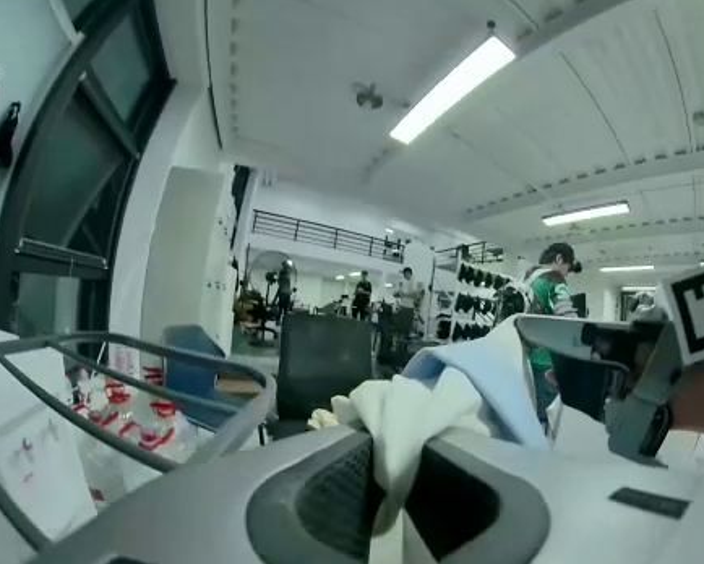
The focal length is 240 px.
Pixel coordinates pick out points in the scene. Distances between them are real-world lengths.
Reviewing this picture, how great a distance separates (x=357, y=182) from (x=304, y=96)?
4.946 ft

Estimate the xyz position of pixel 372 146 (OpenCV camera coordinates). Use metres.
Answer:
(0.204, -1.590, 2.696)

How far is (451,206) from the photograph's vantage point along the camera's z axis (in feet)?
12.460

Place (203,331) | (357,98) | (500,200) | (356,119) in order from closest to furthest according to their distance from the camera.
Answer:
(203,331) → (357,98) → (356,119) → (500,200)

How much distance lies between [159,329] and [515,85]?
312.1 cm

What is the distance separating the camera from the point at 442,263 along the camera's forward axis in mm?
3558

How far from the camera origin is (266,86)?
1.955 meters

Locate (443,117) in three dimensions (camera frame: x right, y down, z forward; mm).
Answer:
(810, -1567, 1981)

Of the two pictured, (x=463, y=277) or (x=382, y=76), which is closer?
(x=382, y=76)

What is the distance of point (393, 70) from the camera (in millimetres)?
1610

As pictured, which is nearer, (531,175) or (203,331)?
(203,331)

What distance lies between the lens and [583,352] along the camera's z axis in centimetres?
13.5

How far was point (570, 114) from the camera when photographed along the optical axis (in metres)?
1.399

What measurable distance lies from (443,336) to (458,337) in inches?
8.23

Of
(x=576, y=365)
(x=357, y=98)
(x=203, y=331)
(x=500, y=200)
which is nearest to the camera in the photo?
(x=576, y=365)

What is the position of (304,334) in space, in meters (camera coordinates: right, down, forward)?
(-0.243, 0.263, 1.219)

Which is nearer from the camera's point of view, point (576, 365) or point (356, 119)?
point (576, 365)

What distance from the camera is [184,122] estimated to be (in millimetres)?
1558

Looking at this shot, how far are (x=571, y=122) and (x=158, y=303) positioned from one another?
3.573 metres

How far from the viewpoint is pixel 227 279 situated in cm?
240.8

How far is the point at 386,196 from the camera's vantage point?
11.928 ft

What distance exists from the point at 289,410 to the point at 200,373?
58.8 cm

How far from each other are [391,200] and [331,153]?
1191mm
